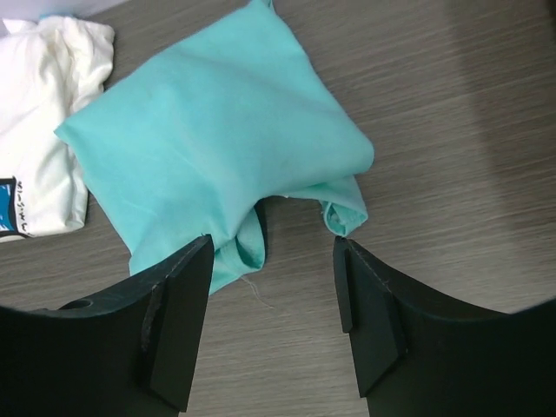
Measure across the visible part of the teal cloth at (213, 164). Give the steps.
True size ≈ 20.5 cm
Edge pixels: (112, 222), (333, 98)
Size in pixels = sqrt((333 - 112)^2 + (222 - 98)^2) = 253 px
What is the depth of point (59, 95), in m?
0.32
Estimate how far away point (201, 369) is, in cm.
28.3
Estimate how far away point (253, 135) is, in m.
0.23
